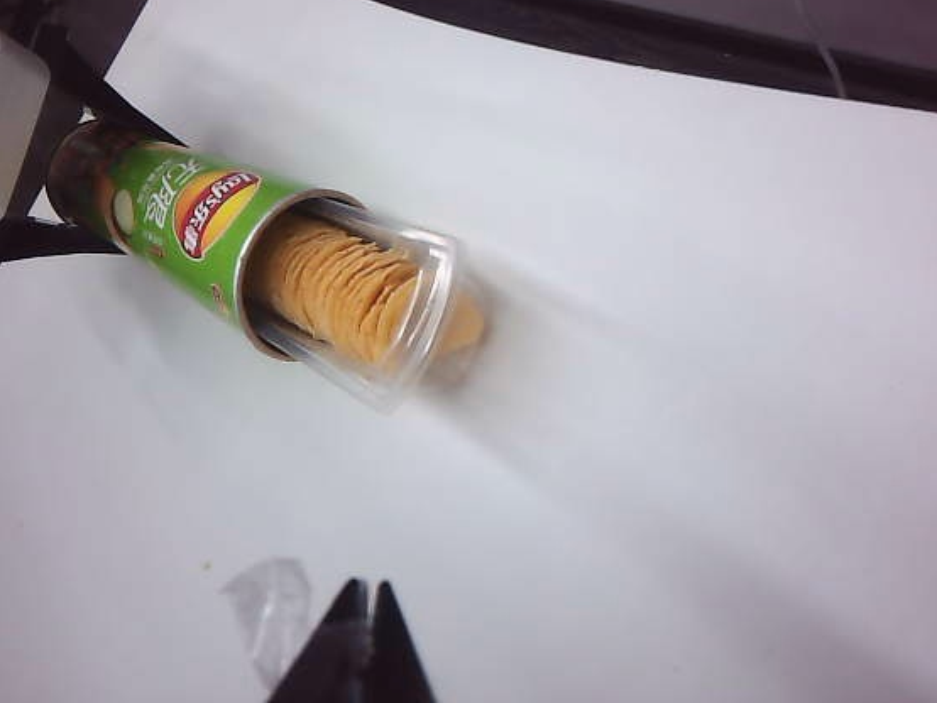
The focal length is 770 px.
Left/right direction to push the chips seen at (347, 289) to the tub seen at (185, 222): left.
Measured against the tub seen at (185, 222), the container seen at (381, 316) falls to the right in the image.
